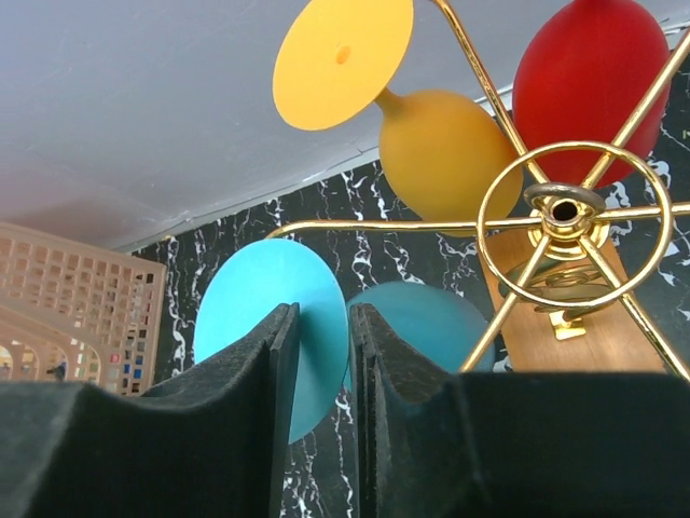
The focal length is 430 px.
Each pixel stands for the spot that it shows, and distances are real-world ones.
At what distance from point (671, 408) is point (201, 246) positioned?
2.297 feet

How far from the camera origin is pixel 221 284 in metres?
0.170

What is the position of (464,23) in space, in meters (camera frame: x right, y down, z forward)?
(0.118, -0.238, 0.417)

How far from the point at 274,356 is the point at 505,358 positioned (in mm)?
390

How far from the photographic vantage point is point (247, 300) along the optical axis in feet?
0.535

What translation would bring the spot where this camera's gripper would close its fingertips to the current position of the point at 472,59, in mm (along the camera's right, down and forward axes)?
(57, -96, 14)

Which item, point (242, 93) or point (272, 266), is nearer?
point (272, 266)

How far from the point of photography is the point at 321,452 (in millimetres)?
504

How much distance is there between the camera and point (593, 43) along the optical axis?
0.186 metres

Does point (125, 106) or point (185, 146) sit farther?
point (185, 146)

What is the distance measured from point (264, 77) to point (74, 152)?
28.2cm

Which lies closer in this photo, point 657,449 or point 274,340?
point 657,449

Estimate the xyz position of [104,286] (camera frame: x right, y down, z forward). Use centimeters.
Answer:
(-35.1, 3.4, 61.1)

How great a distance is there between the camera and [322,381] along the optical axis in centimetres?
14.2

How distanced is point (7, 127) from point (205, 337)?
0.503 metres

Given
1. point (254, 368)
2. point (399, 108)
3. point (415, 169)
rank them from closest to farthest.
point (254, 368) < point (399, 108) < point (415, 169)

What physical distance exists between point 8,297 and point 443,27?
580 mm

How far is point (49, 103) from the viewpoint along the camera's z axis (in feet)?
1.512

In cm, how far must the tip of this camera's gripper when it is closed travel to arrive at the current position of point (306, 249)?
2.3

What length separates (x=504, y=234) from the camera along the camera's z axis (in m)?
0.441

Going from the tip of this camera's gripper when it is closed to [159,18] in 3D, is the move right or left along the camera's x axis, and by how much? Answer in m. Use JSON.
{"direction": "left", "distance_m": 0.162}

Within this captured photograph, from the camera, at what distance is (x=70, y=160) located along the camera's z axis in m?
0.555

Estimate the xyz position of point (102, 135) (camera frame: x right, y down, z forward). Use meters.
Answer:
(-0.299, -0.157, 0.517)

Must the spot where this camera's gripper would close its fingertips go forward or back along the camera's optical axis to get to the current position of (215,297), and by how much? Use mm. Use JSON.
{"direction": "forward", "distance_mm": 21}

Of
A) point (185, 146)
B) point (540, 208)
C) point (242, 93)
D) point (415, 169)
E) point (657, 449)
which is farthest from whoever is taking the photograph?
point (185, 146)

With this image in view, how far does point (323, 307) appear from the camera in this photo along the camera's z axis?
0.481 ft

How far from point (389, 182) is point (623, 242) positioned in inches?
10.90
